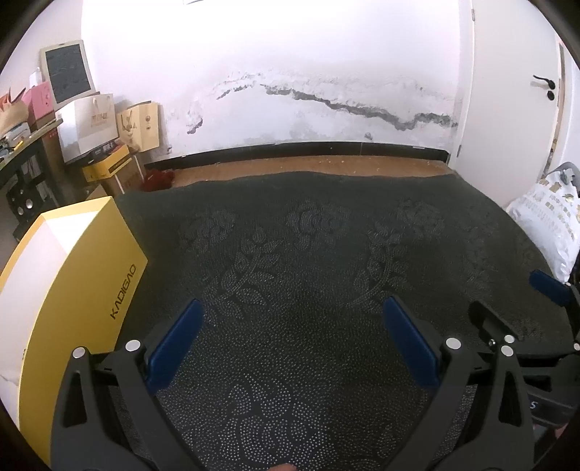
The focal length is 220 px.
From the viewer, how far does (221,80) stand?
3.639 ft

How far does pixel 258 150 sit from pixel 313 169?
421 mm

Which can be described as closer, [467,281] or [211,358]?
[211,358]

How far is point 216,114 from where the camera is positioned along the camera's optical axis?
1.267 metres

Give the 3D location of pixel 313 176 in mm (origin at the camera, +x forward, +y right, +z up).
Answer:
(399, 39, 108)

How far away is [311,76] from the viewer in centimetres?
113.4

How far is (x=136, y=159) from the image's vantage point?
1139 millimetres

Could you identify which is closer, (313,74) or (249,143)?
(313,74)

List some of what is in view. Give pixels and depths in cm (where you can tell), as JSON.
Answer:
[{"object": "yellow box", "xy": [73, 290]}, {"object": "dark grey cloth", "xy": [308, 254], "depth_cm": 26.3}]

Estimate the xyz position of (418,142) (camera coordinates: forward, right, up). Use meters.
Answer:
(1.409, 0.979, 0.714)

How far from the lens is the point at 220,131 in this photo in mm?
1350

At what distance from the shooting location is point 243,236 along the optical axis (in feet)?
0.952

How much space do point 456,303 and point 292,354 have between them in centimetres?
19.1

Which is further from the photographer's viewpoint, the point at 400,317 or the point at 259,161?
the point at 259,161

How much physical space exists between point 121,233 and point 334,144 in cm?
148.2

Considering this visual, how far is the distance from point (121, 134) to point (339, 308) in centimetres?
171.4

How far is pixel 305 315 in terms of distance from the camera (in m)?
0.205

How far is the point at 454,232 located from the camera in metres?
0.278
